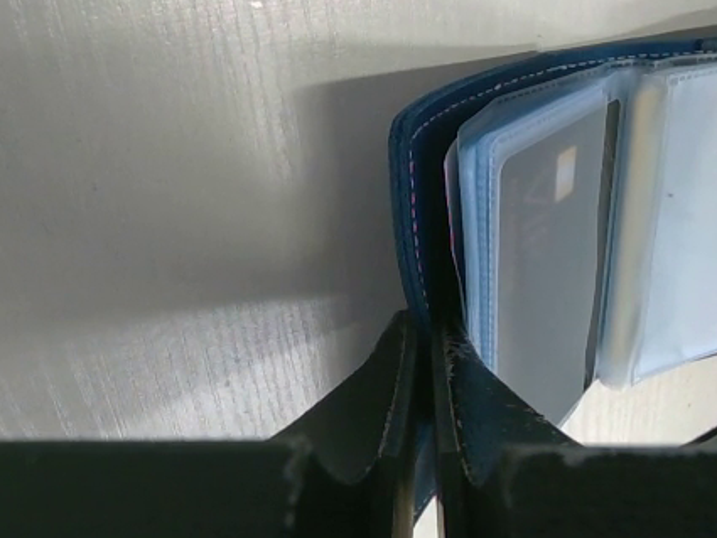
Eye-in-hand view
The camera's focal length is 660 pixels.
Of the two, the surface at 515,2 and the card holder at 682,208, the one nearest the camera is the surface at 515,2.
The surface at 269,63 and the card holder at 682,208 are 11 cm apart.
The segment joining the surface at 356,260 and the surface at 512,172 has a length of 4 cm.
